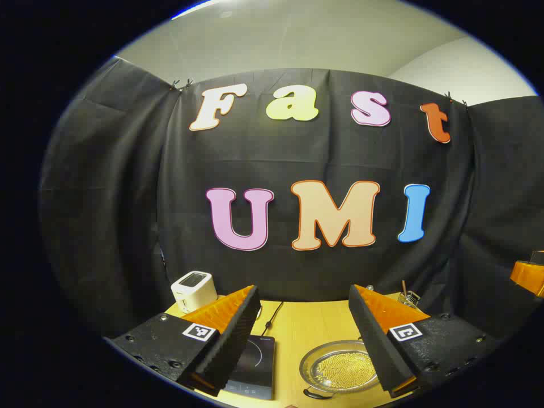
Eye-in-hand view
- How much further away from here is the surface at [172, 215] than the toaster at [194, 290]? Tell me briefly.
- 20.7 cm more distance.
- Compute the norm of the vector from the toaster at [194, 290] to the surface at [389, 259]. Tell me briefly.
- About 82.4 cm apart.
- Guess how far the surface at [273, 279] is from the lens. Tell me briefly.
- Roughly 72.9 cm from the viewpoint.
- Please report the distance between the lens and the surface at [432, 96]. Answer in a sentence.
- The depth is 47.8 cm.
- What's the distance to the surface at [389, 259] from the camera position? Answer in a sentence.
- The depth is 62.8 cm.
